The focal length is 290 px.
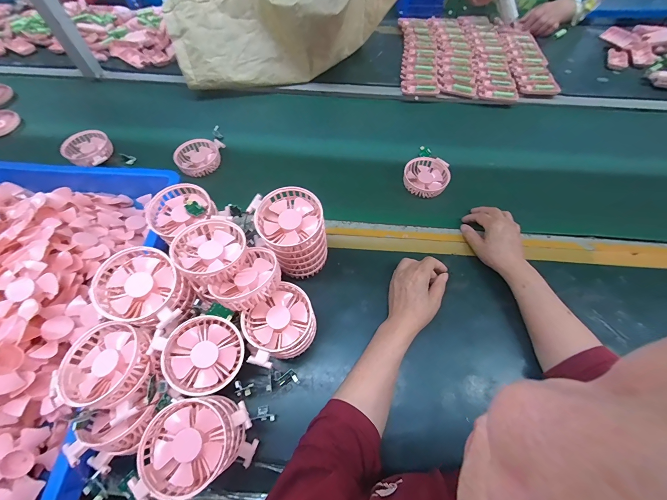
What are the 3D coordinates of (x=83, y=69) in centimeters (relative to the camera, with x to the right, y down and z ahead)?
(-67.3, -48.6, 78.3)

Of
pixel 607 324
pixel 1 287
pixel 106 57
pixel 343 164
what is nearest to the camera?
pixel 1 287

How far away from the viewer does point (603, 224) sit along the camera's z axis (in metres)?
0.645

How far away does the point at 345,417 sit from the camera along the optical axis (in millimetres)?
357

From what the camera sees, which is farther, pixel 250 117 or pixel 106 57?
pixel 106 57

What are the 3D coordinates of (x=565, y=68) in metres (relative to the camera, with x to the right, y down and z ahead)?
(0.660, -0.516, 0.827)

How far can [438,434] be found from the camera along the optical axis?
40.1cm

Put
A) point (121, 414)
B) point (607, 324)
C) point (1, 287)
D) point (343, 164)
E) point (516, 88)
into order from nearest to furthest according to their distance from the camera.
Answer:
point (121, 414) < point (1, 287) < point (607, 324) < point (343, 164) < point (516, 88)

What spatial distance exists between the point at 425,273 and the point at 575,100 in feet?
2.300

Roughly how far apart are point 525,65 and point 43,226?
114.1 centimetres

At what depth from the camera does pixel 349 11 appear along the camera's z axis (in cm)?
66.2

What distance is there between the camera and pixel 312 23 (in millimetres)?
689

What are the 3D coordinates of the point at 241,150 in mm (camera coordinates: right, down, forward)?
(-213, -232, 676)

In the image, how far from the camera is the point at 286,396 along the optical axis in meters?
0.427

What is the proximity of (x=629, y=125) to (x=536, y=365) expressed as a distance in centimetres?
72.5

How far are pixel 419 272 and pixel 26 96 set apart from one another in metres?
1.102

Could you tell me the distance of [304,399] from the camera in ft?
1.413

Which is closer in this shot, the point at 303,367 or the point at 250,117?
the point at 303,367

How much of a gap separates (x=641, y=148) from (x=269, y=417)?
3.488 feet

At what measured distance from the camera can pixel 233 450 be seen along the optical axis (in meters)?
0.353

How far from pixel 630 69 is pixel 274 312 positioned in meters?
1.146

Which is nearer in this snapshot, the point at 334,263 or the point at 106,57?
the point at 334,263

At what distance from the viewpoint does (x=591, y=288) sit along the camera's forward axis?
484mm
